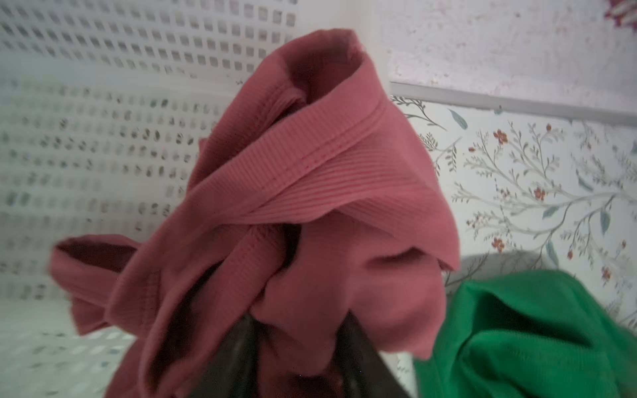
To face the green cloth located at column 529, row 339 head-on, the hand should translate 183 millimeters to the right and 84 millimeters down.
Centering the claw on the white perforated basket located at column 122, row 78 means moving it 158 millimeters to the left and 88 millimeters up.
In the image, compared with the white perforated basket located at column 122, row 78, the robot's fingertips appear lower.
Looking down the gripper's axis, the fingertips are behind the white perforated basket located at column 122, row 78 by 168 millimeters.
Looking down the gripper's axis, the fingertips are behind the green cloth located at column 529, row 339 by 47 millimeters.
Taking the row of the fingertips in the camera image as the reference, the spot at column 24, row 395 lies below it.
